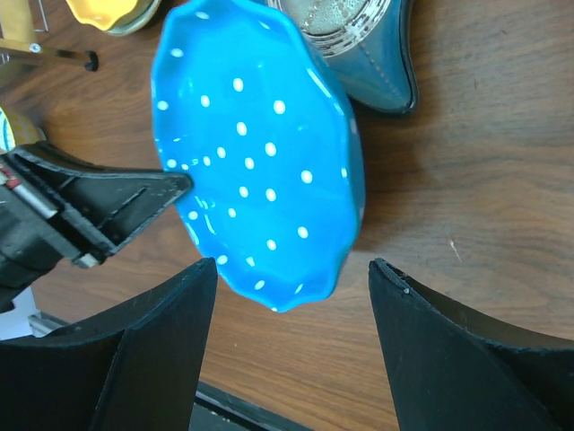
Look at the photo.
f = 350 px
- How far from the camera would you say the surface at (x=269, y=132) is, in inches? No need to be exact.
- Around 8 inches.
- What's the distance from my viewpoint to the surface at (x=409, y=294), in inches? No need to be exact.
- Around 4 inches.
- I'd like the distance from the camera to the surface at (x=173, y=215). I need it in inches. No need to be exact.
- Around 16 inches.
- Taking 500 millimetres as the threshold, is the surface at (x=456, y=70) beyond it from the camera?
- No.
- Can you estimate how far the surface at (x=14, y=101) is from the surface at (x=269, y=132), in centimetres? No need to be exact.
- Around 60 centimetres.
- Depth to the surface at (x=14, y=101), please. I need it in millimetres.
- Around 580 millimetres.
